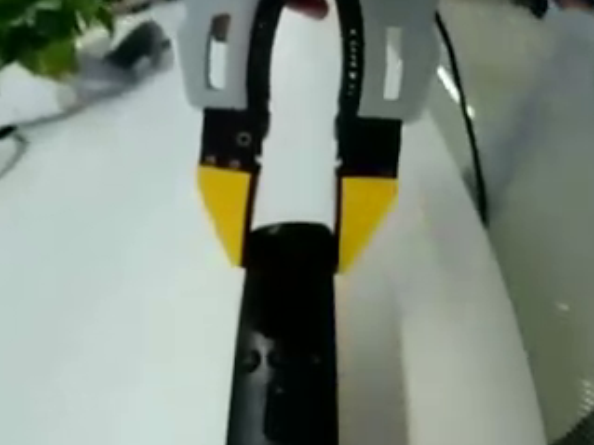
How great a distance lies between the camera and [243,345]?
0.446ft

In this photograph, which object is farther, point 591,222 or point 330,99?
point 330,99

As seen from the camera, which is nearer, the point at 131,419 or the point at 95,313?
the point at 131,419

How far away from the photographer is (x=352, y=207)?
0.558 feet

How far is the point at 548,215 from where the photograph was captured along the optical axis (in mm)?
233

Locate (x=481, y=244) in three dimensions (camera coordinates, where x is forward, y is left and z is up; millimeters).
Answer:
(250, -127, -13)

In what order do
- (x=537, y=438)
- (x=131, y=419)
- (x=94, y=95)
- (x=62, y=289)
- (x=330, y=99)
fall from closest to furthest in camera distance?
1. (x=537, y=438)
2. (x=131, y=419)
3. (x=62, y=289)
4. (x=330, y=99)
5. (x=94, y=95)

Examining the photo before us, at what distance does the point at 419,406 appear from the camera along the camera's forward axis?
0.185m

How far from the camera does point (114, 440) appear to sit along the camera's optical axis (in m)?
0.192

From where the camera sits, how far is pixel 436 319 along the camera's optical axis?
0.218 meters

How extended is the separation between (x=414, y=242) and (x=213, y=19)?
0.635 feet

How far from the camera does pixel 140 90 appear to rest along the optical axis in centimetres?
54.5

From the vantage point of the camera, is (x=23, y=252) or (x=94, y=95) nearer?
(x=23, y=252)

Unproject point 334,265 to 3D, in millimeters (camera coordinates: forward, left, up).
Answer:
(163, -16, -18)

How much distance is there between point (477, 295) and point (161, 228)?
246mm

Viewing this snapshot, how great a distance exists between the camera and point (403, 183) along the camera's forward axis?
12.00 inches

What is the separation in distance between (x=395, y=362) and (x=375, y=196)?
99 millimetres

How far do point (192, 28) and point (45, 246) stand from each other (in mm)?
298

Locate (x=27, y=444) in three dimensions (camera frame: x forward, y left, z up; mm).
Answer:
(189, 184, -146)

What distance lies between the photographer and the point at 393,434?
17.6cm

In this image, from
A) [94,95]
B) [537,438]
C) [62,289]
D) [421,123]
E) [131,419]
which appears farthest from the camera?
[94,95]

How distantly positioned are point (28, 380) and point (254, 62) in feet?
0.870

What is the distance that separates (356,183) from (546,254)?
162 mm
